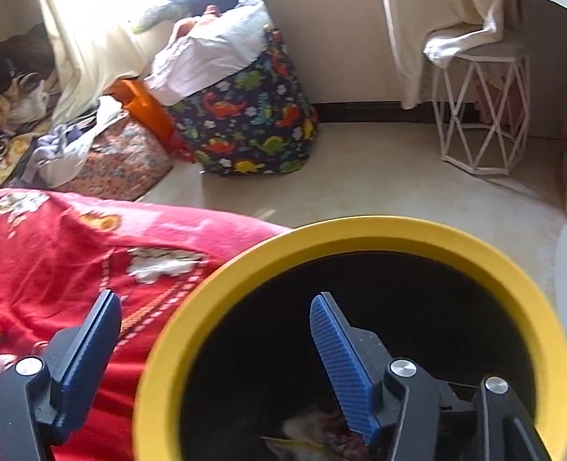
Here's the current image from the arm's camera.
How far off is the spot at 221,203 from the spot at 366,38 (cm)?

85.5

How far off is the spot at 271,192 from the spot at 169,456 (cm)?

113.2

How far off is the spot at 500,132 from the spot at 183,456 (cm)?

110.7

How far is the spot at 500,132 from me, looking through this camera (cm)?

88.5

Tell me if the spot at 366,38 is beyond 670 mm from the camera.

Yes

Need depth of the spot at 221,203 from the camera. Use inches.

50.5

